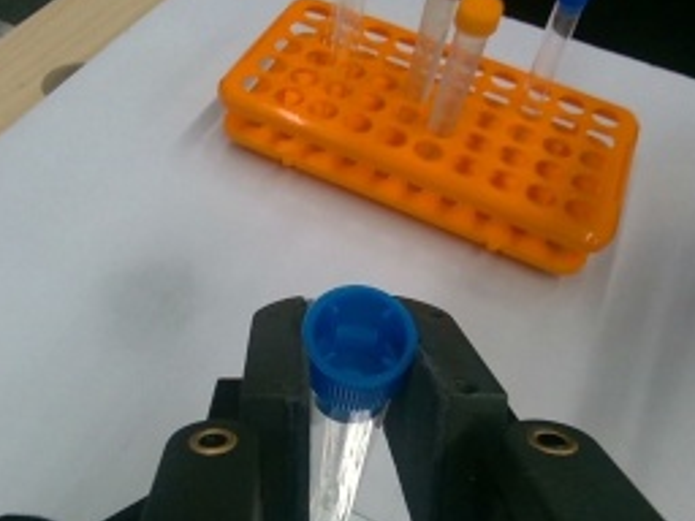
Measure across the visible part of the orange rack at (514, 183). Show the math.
Actual size ≈ 23.9 cm
Opposite edges: (241, 59), (619, 203)
Size in the image = √((619 − 241)² + (203 − 59)²) = 404 px
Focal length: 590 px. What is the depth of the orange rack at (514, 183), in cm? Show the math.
Distance from the camera = focal length × actual size ÷ size in the image = 590 × 23.9 ÷ 404 = 34.9 cm
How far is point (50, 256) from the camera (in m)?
0.34
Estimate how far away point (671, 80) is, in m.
0.47
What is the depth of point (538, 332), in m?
0.34
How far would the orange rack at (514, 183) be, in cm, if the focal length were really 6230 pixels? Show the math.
Distance from the camera = focal length × actual size ÷ size in the image = 6230 × 23.9 ÷ 404 = 368.6 cm
